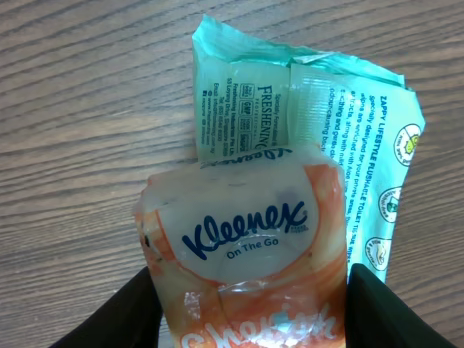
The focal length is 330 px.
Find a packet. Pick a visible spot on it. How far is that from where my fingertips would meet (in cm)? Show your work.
Where the fingertips would meet: at (246, 284), depth ≈ 9.5 cm
Packet: at (240, 214), depth ≈ 7.6 cm
Forward = object depth - fingertip depth = 7.6 - 9.5 = -1.9 cm
Right of the fingertips ≈ -0.1 cm
Down from the fingertips ≈ -2.3 cm
Distance = √(forward² + right² + down²) = √((-1.9)² + (-0.1)² + (-2.3)²) = 3.0 cm
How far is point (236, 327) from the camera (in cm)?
8.2
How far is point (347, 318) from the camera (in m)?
0.080
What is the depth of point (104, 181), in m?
0.209
